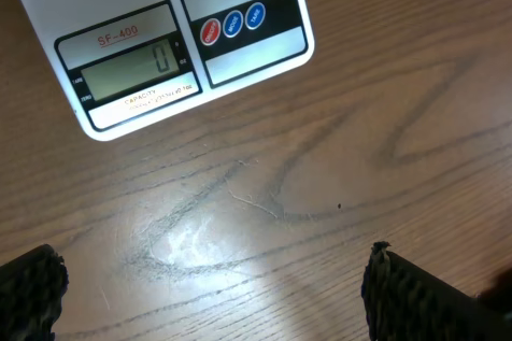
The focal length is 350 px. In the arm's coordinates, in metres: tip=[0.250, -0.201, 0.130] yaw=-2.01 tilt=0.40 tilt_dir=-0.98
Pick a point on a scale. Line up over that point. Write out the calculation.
Scale: pixel (164, 38)
Spot straight below the gripper: (171, 175)
Gap right in the picture ≈ -0.006 m
Gap up in the picture ≈ 0.083 m
Picture right, in the arm's axes = (cos(yaw), sin(yaw)) = (cos(-2.01), sin(-2.01)) = (-0.425, -0.905)
Picture up, in the arm's axes = (-sin(yaw), cos(yaw)) = (0.905, -0.425)
Move = gap right × picture right + gap up × picture up = -0.006 × (-0.425, -0.905) + 0.083 × (0.905, -0.425) = (0.078, -0.030) m
Target = tip + move = (0.250, -0.201) + (0.078, -0.030) = (0.328, -0.231) m
Distance to move = √(0.078² + (-0.030)²) = 0.084 m
Lined up before moving (within 0.02 m)? 0.084 ≥ 0.02, so no
